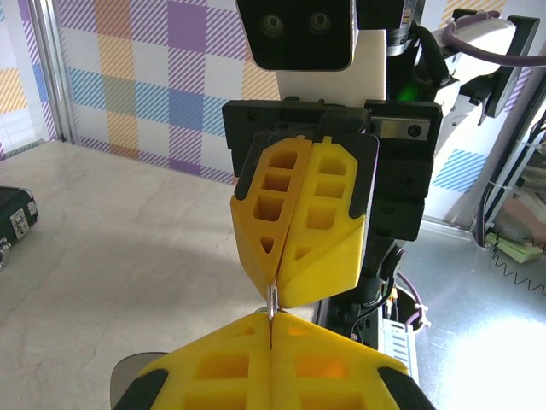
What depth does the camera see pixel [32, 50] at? The depth is 76.1 cm.
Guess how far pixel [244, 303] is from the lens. I'd say 47.3 cm.
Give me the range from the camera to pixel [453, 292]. Pixel [453, 292] sits about 54.8 cm away.
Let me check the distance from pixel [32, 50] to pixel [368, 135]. Estimated: 91.6 cm.
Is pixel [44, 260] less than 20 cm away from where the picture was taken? no
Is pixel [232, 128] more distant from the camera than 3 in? yes
